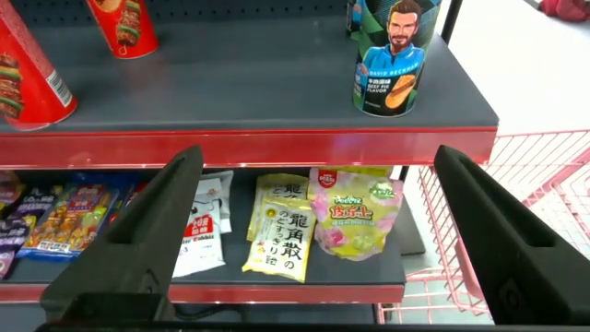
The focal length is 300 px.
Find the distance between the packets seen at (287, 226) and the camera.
About 711 millimetres
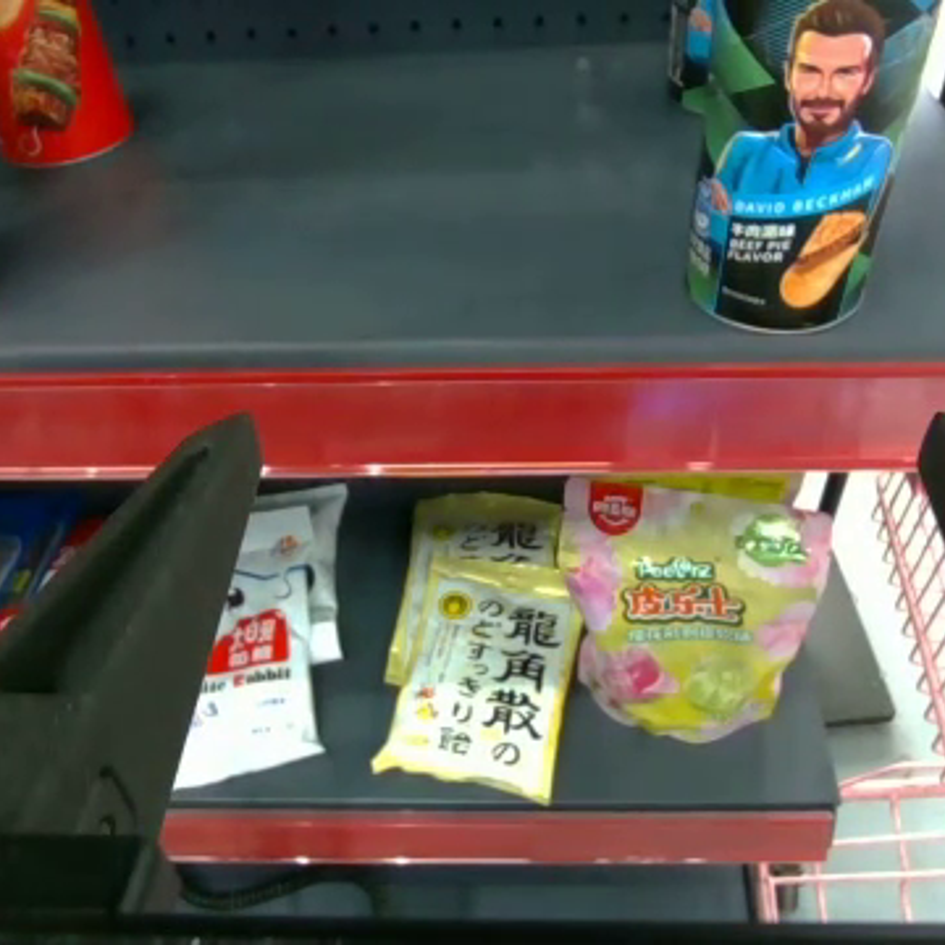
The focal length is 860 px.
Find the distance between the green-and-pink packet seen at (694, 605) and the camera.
About 607 millimetres
